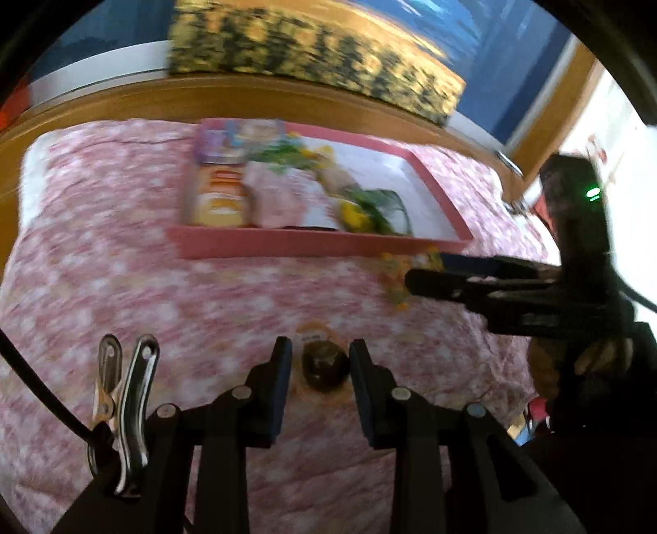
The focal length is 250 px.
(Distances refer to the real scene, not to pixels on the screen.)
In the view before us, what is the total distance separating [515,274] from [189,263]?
245 mm

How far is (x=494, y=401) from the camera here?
161mm

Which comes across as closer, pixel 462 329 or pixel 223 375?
pixel 223 375

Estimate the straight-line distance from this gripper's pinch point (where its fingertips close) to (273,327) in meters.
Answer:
0.033

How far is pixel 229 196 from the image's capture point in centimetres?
16.8

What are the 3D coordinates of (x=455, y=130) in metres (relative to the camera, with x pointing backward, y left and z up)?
(-0.456, -0.329, 0.361)

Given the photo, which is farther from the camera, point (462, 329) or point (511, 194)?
point (511, 194)

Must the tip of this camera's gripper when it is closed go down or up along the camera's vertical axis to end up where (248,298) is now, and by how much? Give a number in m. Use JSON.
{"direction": "up", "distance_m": 0.023}

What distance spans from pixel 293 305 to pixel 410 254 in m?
0.113

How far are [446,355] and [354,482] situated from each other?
122mm

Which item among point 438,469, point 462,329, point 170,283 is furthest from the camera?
point 462,329

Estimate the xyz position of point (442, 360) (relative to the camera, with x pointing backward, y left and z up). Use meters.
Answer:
(-0.174, -0.098, -0.063)

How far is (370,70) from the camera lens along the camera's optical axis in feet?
0.885

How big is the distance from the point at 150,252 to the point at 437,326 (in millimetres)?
230

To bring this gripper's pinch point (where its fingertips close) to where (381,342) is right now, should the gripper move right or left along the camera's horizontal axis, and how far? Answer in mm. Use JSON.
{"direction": "right", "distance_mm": 45}

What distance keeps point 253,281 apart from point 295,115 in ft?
0.789

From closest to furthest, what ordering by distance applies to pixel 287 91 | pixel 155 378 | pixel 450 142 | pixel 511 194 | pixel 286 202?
1. pixel 155 378
2. pixel 286 202
3. pixel 287 91
4. pixel 450 142
5. pixel 511 194

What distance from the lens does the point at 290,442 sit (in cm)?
11.4

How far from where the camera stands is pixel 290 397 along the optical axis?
5.09 inches

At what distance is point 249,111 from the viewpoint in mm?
247

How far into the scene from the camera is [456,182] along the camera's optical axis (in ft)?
1.266

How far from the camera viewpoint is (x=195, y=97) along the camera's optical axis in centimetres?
20.4

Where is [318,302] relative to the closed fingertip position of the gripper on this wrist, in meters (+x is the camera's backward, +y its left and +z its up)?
(-0.040, -0.001, 0.020)

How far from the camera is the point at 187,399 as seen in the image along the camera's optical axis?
0.362ft

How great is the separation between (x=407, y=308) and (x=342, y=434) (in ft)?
0.366

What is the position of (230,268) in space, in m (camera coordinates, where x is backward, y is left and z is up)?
(-0.163, 0.059, 0.008)

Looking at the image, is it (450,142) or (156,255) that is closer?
(156,255)
